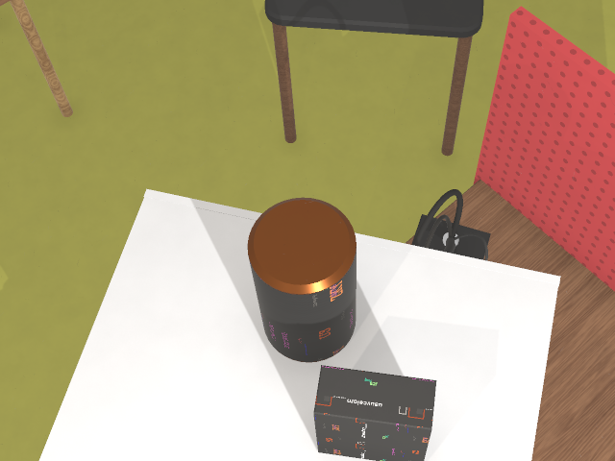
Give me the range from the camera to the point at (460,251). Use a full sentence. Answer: The distance from the camera to the point at (460,251) is 1254 mm.
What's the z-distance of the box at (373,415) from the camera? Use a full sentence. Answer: The box at (373,415) sits 548 mm from the camera.
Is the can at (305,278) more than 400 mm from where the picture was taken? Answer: yes
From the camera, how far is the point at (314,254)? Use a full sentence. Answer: The photo places the point at (314,254) at a depth of 560 mm.
